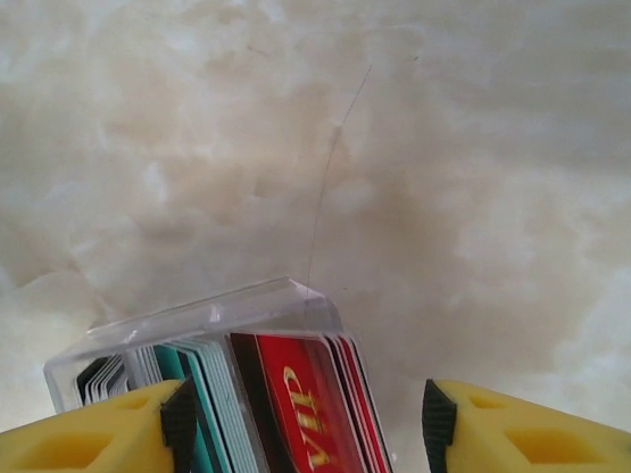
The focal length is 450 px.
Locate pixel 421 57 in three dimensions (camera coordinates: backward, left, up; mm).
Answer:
(-165, -39, 66)

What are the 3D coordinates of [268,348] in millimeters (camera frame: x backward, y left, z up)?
(-117, 12, -29)

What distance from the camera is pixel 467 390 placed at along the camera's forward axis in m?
0.084

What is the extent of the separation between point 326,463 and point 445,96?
0.129 meters

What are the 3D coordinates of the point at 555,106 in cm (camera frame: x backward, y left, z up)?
(-16.0, -8.6, 4.7)

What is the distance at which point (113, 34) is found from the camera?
0.180m

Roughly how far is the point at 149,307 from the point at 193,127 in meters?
0.076

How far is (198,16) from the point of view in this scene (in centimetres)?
17.5

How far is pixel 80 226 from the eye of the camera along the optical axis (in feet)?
0.613

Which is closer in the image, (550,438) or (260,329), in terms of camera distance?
(550,438)

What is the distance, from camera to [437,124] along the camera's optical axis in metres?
0.165

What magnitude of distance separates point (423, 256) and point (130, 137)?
12.7 centimetres

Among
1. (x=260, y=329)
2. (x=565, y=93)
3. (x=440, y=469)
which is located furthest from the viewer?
(x=565, y=93)

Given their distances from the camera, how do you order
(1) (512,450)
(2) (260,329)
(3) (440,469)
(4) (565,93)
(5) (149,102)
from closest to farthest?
(1) (512,450) < (3) (440,469) < (2) (260,329) < (4) (565,93) < (5) (149,102)

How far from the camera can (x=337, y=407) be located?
103 millimetres

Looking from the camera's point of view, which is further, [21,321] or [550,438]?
[21,321]

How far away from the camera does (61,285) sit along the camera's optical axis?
18.9 centimetres

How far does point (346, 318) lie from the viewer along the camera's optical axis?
0.173 m

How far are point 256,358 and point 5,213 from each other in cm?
14.7

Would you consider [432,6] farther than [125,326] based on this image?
No

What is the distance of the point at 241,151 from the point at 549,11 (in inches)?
4.83

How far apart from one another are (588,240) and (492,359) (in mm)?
55

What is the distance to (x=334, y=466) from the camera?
0.107 m
